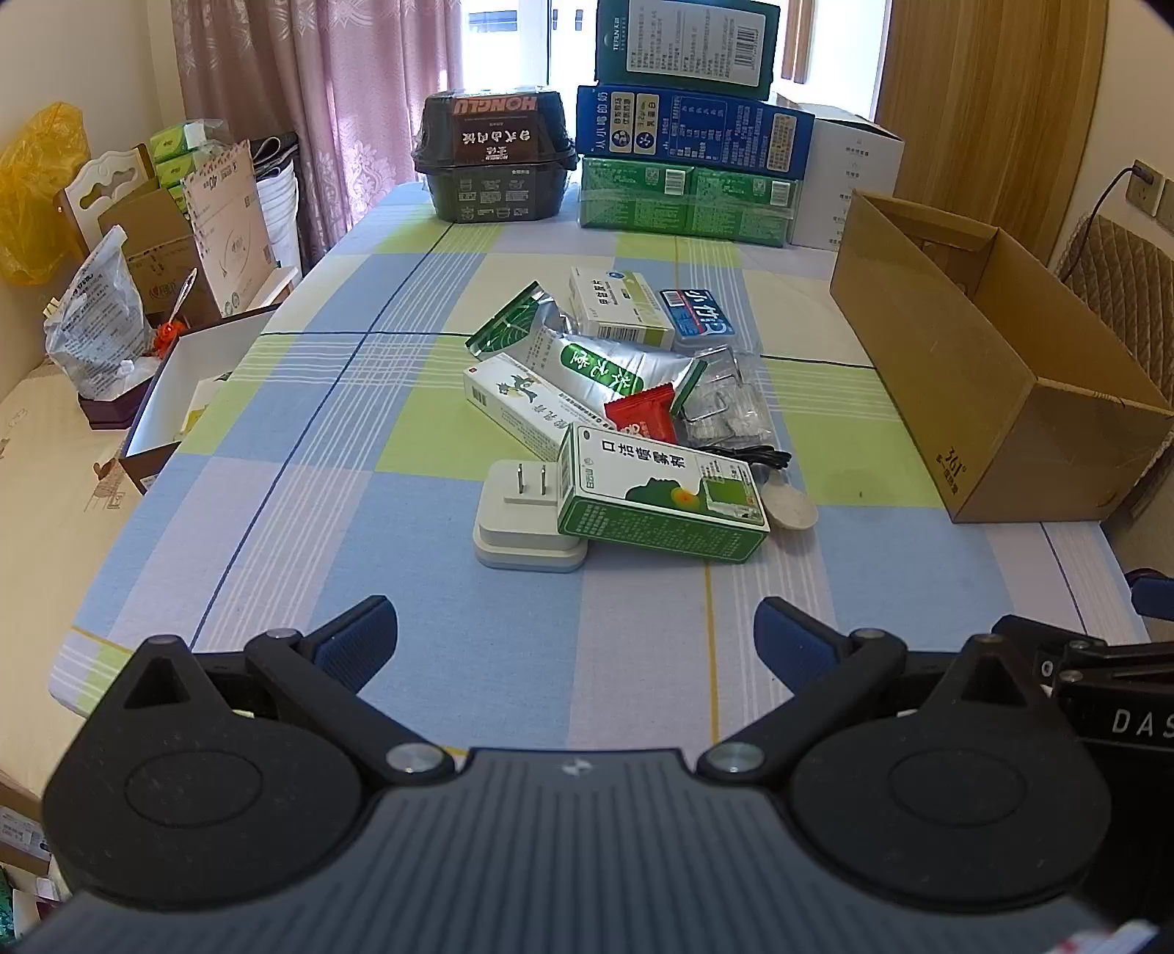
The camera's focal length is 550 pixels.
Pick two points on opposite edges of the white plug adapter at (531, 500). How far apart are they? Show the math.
Physical size: about 6.2 cm
Opposite edges: (528, 568), (534, 461)
Size in pixels = sqrt((534 - 528)^2 + (568 - 461)^2) = 107 px
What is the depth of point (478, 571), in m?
0.30
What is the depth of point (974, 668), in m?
0.07
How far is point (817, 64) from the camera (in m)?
0.79
